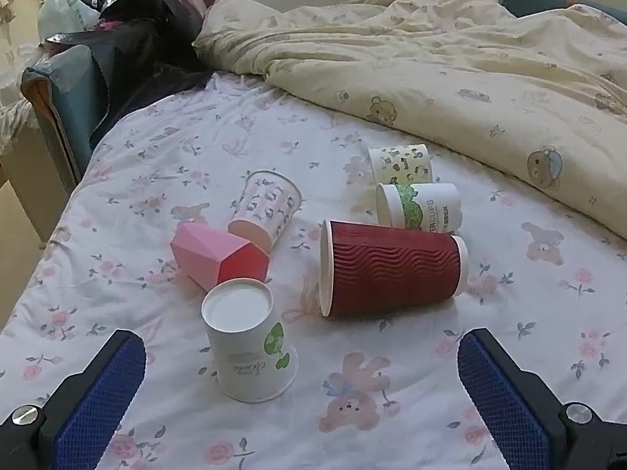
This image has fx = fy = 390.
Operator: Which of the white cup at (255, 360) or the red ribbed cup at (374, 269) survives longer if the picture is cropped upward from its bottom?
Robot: The red ribbed cup
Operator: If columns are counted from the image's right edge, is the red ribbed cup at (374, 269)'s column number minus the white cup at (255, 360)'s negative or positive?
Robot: Negative
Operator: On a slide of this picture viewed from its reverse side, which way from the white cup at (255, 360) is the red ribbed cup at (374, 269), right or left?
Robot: Left
